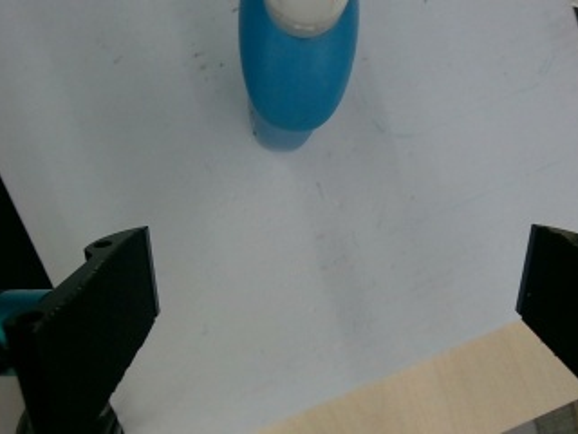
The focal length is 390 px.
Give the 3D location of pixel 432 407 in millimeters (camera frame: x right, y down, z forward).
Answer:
(139, 185, 377)

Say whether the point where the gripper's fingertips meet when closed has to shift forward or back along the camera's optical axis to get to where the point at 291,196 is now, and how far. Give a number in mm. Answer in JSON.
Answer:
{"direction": "forward", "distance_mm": 228}

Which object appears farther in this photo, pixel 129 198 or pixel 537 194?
pixel 537 194

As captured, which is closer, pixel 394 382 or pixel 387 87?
pixel 387 87

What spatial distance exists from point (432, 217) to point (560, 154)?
0.433ft

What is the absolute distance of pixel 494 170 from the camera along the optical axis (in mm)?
349

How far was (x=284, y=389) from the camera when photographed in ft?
1.172

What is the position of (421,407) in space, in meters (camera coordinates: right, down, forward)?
(0.128, 0.184, 0.376)

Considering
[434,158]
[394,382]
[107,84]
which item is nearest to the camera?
[107,84]

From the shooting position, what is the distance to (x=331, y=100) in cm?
18.1

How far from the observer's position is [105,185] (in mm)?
328

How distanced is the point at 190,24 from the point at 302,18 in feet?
0.678

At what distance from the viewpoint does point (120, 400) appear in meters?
0.347

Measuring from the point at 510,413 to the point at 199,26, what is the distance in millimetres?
461

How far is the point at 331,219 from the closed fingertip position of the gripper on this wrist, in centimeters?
23.4

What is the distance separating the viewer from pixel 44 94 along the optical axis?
0.317m

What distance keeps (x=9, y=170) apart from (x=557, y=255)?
375 millimetres

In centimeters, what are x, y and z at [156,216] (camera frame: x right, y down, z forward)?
(-11.2, -0.1, 33.4)

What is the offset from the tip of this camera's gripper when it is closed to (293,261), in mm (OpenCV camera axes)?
(-6, 32, 234)

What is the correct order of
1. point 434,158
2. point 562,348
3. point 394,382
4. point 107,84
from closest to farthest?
point 562,348, point 107,84, point 434,158, point 394,382

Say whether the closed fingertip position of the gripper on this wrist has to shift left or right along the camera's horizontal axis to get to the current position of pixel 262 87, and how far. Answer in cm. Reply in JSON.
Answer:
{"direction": "left", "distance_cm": 2.2}

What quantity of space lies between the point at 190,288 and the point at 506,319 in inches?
11.53

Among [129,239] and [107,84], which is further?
[107,84]

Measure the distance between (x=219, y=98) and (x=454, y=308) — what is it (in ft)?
0.922

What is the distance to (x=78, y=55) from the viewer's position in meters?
0.315

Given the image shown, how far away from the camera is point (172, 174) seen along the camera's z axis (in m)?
0.331

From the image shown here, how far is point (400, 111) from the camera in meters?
0.338
